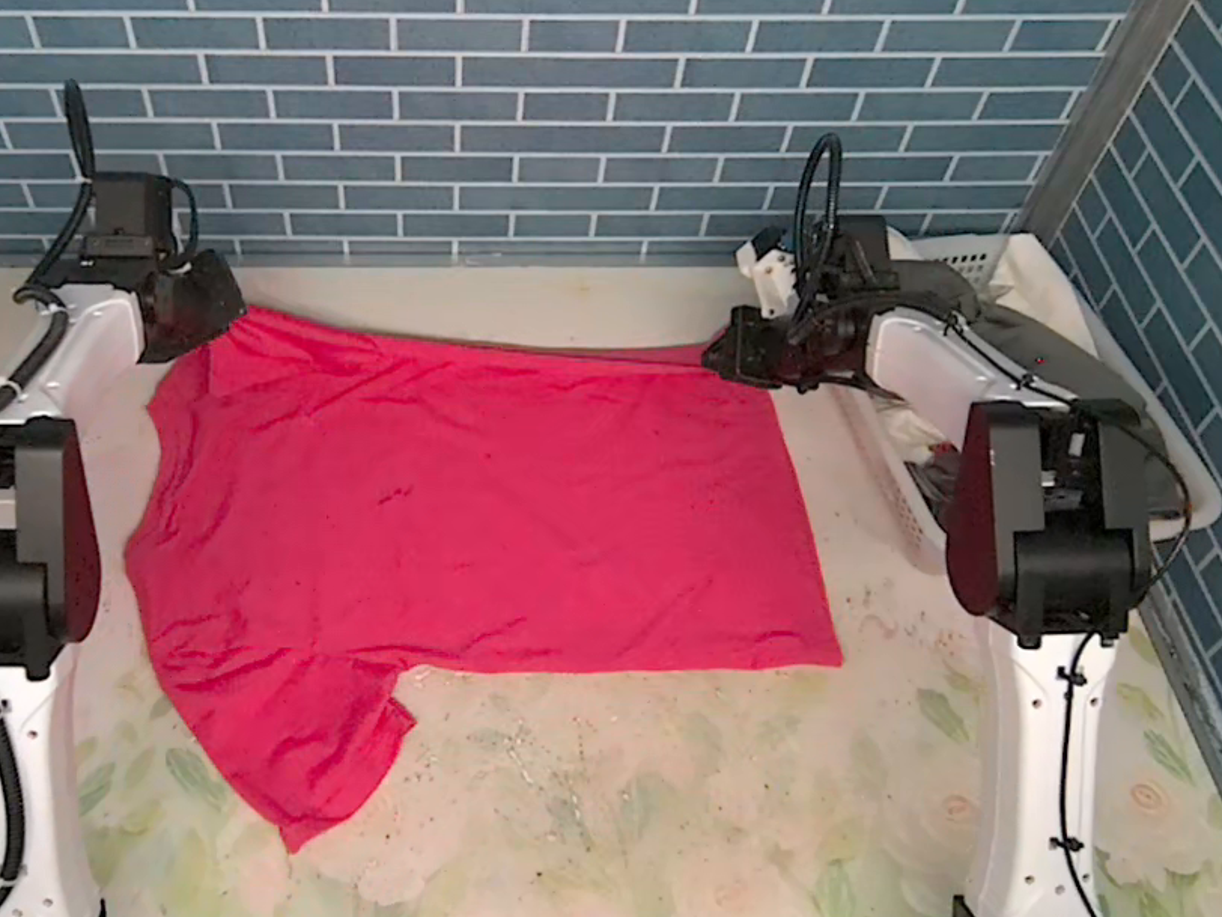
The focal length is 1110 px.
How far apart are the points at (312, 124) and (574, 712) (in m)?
0.62
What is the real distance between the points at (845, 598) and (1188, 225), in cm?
45.7
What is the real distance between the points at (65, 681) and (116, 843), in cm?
28.5
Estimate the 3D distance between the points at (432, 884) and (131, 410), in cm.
53.4
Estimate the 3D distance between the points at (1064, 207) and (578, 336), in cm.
54.2
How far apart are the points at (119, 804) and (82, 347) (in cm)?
39.4
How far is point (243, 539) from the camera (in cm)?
101.8
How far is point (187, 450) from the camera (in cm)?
106.8
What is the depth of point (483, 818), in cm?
85.9
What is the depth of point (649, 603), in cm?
96.5
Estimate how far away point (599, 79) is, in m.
1.08
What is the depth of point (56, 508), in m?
0.58
